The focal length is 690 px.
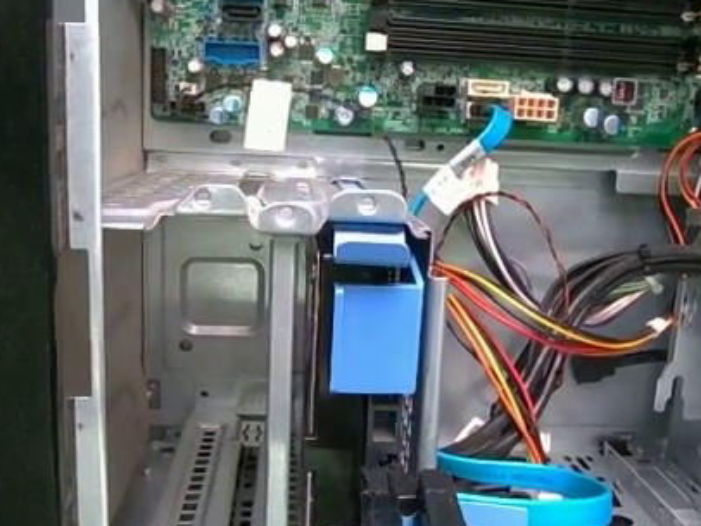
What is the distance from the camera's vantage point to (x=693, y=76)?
0.299 meters

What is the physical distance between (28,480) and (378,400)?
0.079 metres

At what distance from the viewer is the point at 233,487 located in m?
0.260

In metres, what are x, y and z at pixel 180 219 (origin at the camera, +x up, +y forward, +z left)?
(0.019, 0.307, 0.076)

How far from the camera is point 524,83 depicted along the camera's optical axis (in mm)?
291

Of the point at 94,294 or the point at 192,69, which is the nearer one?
the point at 94,294

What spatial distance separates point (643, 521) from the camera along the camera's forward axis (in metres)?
0.284

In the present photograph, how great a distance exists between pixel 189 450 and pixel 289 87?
158 mm

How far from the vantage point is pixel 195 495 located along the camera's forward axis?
255mm

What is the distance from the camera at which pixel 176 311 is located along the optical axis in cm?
31.6

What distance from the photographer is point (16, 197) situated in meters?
0.132

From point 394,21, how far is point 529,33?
58 millimetres

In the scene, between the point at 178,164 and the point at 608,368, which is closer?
the point at 178,164

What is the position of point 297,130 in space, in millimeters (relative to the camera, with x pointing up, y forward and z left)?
(57, 291, 23)

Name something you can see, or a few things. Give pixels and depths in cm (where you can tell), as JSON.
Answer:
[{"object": "flat blue cable", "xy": [570, 513]}, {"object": "disk", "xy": [377, 316], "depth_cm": 16.0}]

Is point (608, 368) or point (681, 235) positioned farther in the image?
point (608, 368)

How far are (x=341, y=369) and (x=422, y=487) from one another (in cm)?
3.2

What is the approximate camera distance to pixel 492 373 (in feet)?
0.840
